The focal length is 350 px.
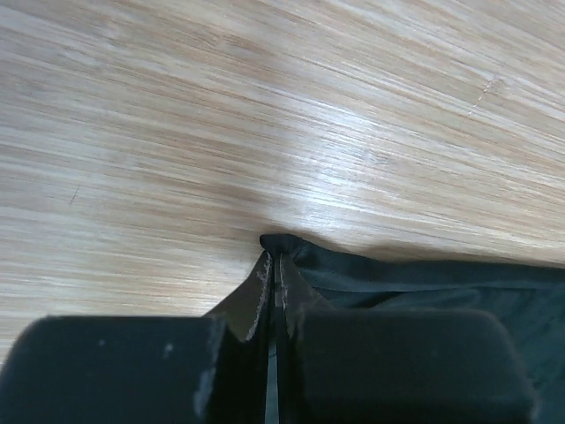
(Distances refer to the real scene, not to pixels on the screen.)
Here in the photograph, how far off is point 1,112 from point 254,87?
7.7 cm

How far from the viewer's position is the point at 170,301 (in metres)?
0.154

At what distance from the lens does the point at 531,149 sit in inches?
6.05

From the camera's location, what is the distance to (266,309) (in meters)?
0.086

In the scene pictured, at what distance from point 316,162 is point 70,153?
8.6 cm

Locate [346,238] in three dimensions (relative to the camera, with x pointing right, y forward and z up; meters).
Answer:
(0.029, 0.157, -0.011)

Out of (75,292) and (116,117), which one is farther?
(75,292)

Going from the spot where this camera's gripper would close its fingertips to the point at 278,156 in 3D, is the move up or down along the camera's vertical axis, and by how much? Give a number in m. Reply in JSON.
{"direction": "up", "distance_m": 0.040}

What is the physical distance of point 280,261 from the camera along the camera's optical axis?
134mm

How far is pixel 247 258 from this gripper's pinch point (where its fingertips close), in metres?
0.012

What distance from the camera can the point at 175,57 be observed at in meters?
0.106

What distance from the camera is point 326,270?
6.20 inches

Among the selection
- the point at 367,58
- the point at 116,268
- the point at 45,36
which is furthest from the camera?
the point at 116,268

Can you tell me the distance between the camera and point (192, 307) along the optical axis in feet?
0.518

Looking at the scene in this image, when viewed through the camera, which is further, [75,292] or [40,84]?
[75,292]

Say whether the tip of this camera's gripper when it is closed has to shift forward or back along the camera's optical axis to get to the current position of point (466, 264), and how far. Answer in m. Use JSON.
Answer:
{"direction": "forward", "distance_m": 0.033}

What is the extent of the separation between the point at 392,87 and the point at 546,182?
0.102 metres

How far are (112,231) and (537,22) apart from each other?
0.174 metres

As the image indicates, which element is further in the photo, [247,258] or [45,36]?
[247,258]

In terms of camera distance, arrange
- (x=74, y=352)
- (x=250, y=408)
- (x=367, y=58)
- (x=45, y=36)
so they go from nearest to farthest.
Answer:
(x=74, y=352) < (x=250, y=408) < (x=45, y=36) < (x=367, y=58)

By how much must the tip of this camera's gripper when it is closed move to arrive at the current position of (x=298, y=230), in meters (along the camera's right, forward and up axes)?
(0.010, 0.000, 0.011)

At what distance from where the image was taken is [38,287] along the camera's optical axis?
0.445 ft

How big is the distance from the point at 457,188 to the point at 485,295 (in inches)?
3.17

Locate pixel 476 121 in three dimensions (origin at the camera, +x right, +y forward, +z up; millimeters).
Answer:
(79, 140, 38)

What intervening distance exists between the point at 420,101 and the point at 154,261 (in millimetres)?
122

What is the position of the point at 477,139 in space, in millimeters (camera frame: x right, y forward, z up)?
(82, 145, 32)

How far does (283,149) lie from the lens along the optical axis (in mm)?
129
